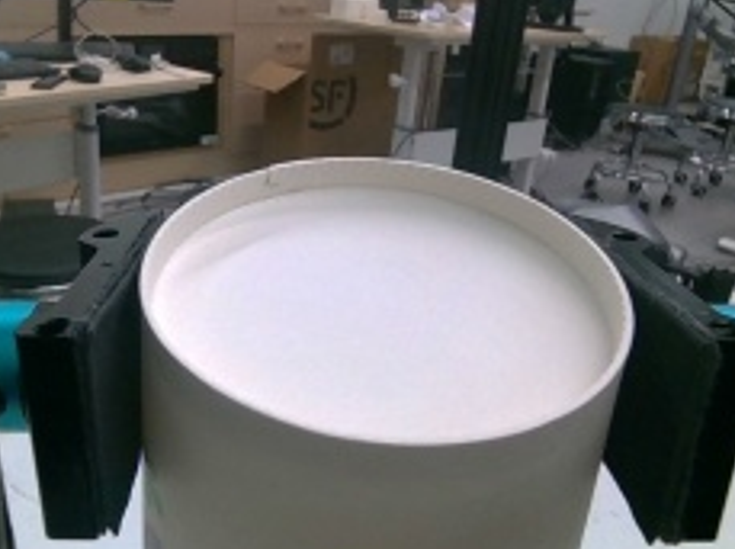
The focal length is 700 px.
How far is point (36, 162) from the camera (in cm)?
194.8
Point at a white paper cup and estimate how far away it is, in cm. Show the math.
Position in the image: (383, 402)
Endpoints: (141, 398), (613, 402)
Size in the image = √((613 - 141)² + (402 - 398)²) = 472 px
Real size ≈ 5.1 cm
Depth = focal length · real size / size in the image = 700 · 5.1 / 472 = 7.6 cm
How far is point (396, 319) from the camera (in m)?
0.08
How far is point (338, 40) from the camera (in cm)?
261.4
